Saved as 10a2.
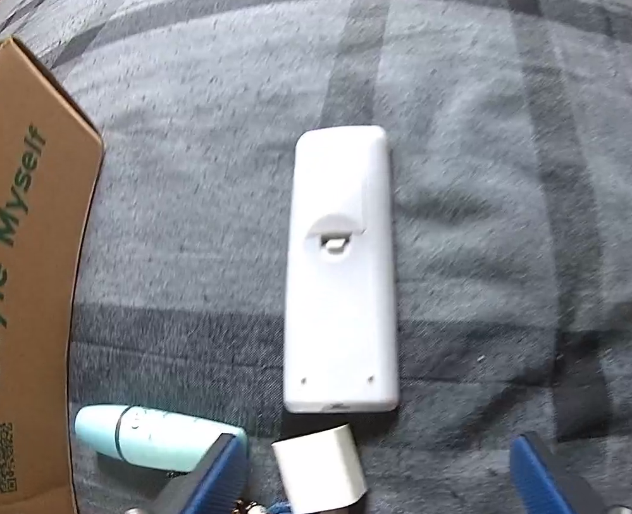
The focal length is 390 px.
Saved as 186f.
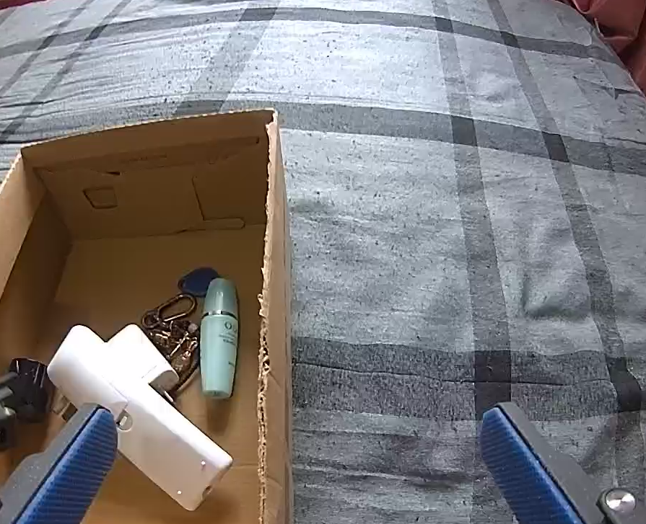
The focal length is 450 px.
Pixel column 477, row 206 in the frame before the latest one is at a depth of 0.167 m.
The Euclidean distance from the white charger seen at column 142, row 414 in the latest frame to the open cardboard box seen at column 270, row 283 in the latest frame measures 0.116 m.
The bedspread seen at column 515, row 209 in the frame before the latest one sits 0.163 m from the camera.
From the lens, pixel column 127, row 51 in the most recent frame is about 0.611 m away.
